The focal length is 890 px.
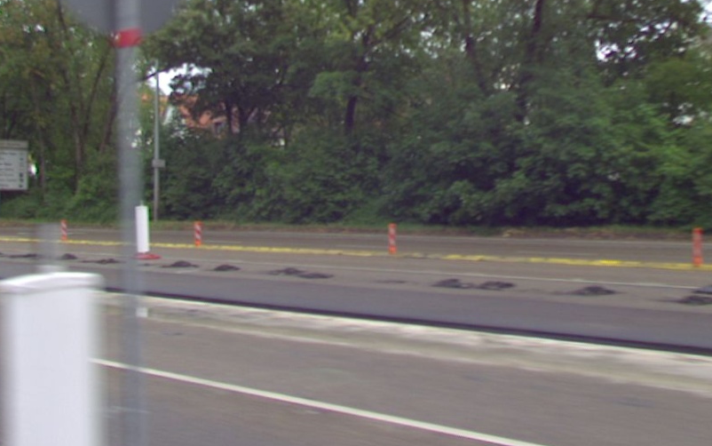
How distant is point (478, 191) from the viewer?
28533mm

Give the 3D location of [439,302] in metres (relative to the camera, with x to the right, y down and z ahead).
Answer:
(1.11, 1.03, 11.91)

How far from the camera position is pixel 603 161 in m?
25.1

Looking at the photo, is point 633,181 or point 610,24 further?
point 610,24

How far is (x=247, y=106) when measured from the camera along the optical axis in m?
37.2

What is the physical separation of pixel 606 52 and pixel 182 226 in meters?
18.6

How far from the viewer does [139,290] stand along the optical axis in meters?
14.5

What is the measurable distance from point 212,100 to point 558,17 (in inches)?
582

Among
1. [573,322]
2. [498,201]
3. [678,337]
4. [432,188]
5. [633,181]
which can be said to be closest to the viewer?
[678,337]

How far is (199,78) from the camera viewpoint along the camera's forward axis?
39.2 m

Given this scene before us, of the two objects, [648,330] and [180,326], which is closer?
[648,330]

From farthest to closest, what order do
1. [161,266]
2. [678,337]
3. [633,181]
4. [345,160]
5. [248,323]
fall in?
[345,160]
[633,181]
[161,266]
[248,323]
[678,337]

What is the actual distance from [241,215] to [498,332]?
26958mm

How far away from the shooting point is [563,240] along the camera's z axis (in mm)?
25493

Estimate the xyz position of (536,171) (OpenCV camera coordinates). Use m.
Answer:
(5.35, -1.51, 26.11)

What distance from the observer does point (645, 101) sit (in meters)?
28.5

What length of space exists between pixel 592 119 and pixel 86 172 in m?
28.8

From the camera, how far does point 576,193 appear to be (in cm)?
2602

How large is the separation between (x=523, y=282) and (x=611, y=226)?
12528 millimetres

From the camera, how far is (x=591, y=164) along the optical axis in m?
25.4

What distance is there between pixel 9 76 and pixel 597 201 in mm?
33720

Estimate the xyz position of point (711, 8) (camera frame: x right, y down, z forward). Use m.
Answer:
(12.93, -7.57, 31.87)

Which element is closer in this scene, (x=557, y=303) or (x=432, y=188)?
(x=557, y=303)
